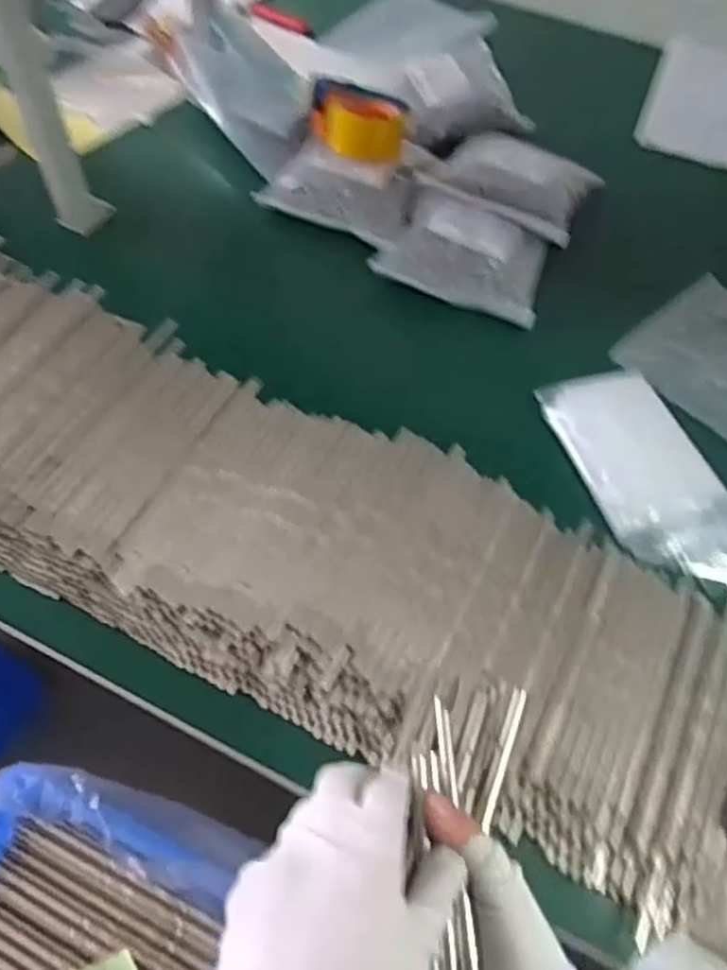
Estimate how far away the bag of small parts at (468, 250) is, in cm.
86.1
